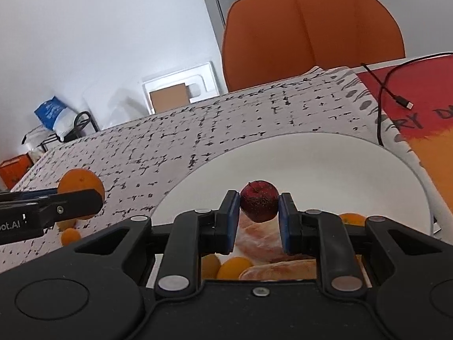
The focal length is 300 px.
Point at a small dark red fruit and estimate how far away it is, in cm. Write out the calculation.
Location: (259, 201)
Edge pixels: (259, 180), (259, 223)
Size in the image = 223 − 180 = 43 px
Real size ≈ 2.0 cm
Depth = focal length × real size ÷ size in the image = 300 × 2.0 ÷ 43 = 14.0 cm
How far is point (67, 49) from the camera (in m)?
1.621
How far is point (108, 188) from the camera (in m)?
0.337
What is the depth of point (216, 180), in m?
0.264
